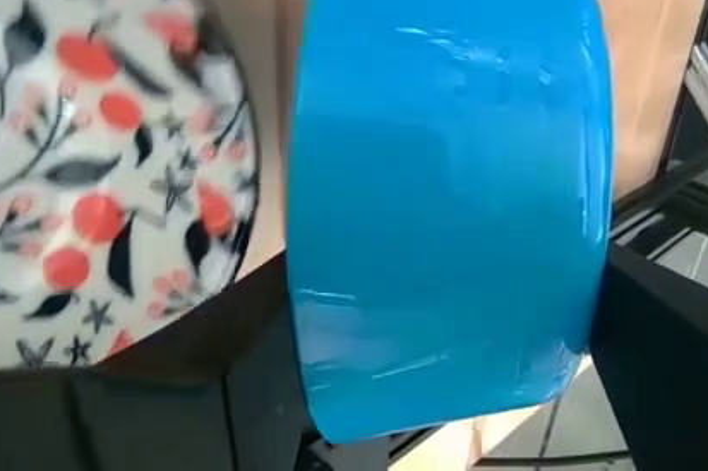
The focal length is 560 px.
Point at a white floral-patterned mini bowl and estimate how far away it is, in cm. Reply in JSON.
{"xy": [54, 178], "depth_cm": 13.3}
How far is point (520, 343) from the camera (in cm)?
8.5
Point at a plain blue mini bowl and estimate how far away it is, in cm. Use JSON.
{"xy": [451, 144], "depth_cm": 7.6}
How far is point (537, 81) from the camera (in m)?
0.081
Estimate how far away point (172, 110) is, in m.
0.121
